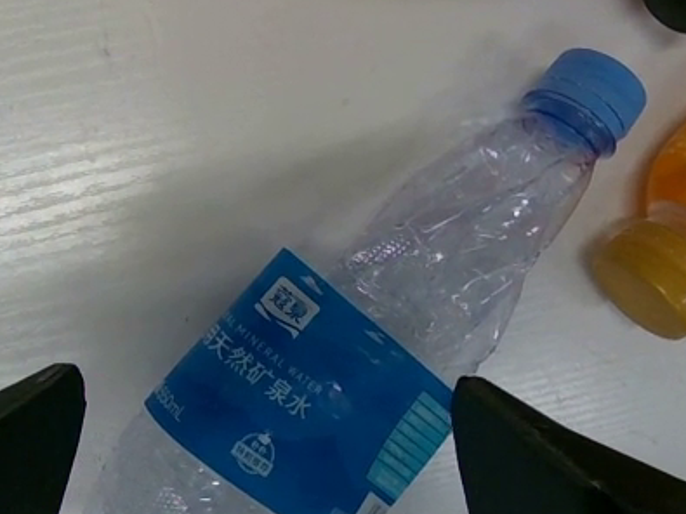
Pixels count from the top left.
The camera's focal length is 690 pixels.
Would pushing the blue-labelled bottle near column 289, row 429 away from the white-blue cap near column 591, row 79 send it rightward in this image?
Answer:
no
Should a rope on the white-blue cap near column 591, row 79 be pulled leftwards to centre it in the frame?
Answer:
yes
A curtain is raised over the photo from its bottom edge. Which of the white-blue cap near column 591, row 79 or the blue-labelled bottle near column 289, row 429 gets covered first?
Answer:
the blue-labelled bottle
